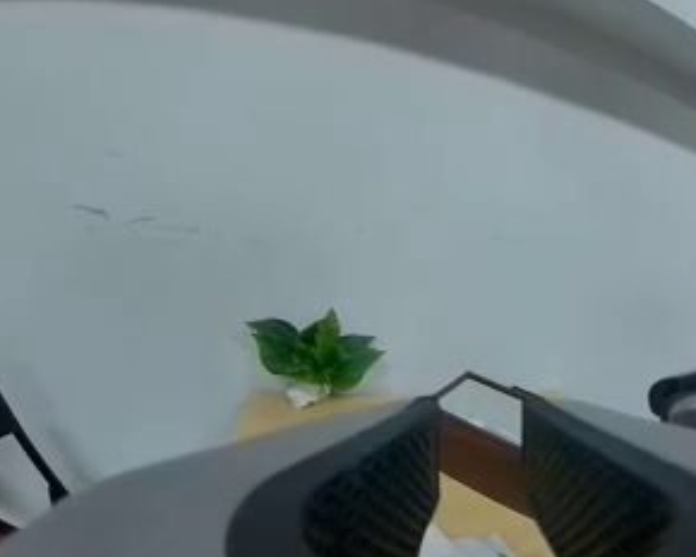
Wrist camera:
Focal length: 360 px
Operator: Give me the range from the camera to the surface at (272, 145). Use metres.
Robot: Looking through the camera, the surface at (272, 145) is about 0.584 meters away.
Operator: Length of the straight line joining the surface at (272, 145) and the surface at (214, 10) in metres?
Robot: distance from the surface at (272, 145) to the surface at (214, 10) is roughly 0.253 meters
Operator: Tell me the distance from the viewpoint to the surface at (632, 30). Use metres.
Robot: In this image, the depth of the surface at (632, 30) is roughly 0.420 meters.
Operator: how far away is the surface at (433, 262) from the camera in this shot
Use metres.
Robot: The distance from the camera to the surface at (433, 262) is 0.619 meters.
